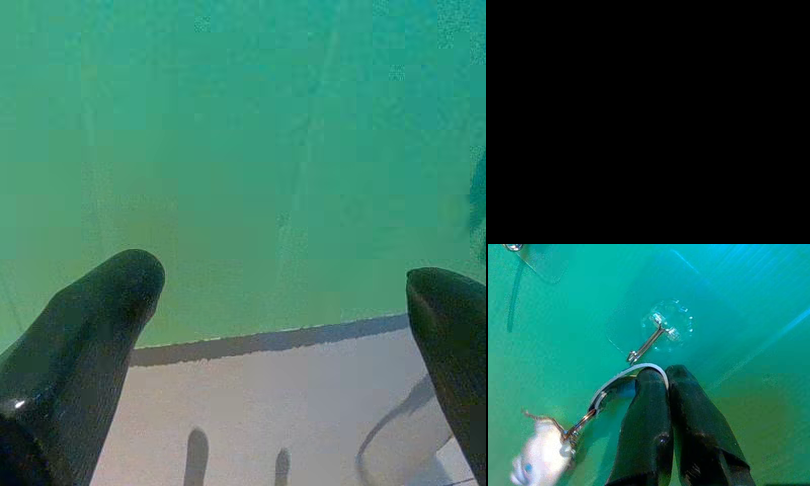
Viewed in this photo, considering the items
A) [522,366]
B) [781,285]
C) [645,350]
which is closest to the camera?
[781,285]

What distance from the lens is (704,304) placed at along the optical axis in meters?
0.092

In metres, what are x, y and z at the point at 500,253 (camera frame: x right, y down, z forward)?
(-0.085, -0.063, 0.116)

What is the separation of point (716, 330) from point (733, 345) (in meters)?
0.011

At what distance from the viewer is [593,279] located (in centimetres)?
10.4

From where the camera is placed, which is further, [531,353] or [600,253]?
[531,353]

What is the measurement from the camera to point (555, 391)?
129 millimetres

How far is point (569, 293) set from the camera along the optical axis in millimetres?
111

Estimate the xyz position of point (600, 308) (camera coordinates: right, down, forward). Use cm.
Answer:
(-2.5, -2.9, 10.7)

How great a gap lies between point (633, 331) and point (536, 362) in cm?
7.0

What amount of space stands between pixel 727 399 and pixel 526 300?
126mm

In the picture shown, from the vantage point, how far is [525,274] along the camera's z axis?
11.6 centimetres

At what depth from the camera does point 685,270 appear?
0.299 feet

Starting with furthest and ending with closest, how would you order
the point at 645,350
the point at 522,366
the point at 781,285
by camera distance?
1. the point at 522,366
2. the point at 645,350
3. the point at 781,285

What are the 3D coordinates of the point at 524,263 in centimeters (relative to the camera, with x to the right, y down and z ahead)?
(-7.0, -5.6, 11.4)

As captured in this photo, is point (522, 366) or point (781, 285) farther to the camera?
point (522, 366)

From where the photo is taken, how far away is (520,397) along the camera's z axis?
14.0 centimetres

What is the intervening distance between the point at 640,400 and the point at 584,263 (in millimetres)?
78

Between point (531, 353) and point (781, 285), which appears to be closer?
point (781, 285)

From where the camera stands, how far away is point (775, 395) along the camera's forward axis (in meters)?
0.095

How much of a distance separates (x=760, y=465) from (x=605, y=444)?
0.087m

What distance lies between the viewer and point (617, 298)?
0.103m
